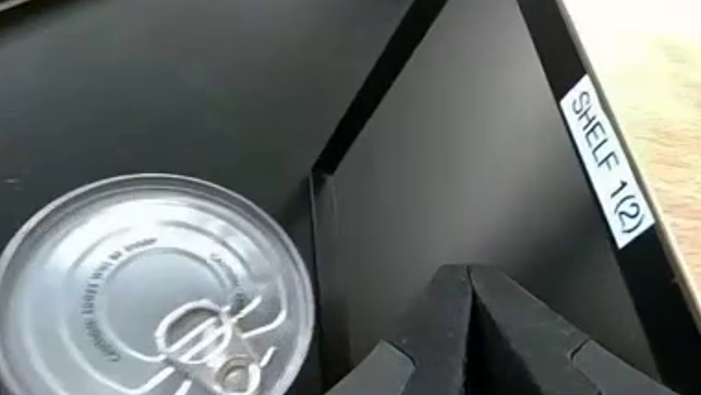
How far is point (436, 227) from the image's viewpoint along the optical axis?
274mm

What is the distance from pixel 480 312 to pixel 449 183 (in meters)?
0.212

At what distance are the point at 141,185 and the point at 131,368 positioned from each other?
0.053m

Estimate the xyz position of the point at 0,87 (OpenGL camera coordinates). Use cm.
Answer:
(-12.7, 4.0, -23.3)

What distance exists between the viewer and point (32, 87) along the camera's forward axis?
0.777ft

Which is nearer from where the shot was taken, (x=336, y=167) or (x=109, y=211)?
(x=109, y=211)

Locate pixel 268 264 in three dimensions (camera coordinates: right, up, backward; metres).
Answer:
(-0.024, -0.020, -0.186)

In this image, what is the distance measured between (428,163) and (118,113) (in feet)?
0.459

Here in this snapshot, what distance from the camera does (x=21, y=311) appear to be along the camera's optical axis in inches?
6.28

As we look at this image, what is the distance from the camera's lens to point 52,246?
169 mm

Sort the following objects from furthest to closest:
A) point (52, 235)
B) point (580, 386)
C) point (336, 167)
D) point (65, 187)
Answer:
point (336, 167), point (65, 187), point (52, 235), point (580, 386)

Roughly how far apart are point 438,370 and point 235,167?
0.644ft

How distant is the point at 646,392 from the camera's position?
5.8 cm

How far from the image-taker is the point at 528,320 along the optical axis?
0.252ft

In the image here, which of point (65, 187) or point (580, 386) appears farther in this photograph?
point (65, 187)

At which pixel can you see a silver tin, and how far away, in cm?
(155, 312), 16.8 cm

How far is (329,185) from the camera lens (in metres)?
0.263

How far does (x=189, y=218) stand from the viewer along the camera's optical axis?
0.605ft
